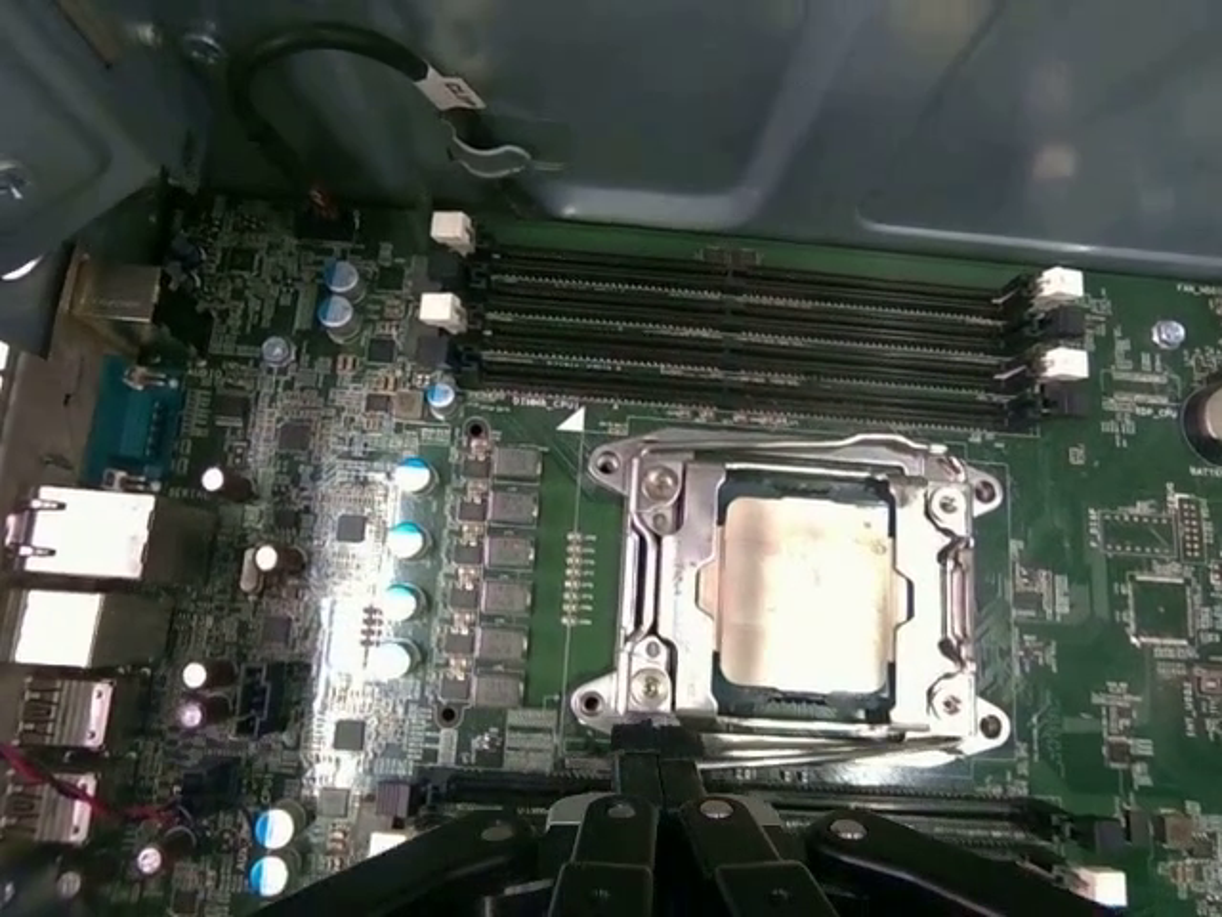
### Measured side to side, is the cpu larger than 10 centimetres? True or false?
false

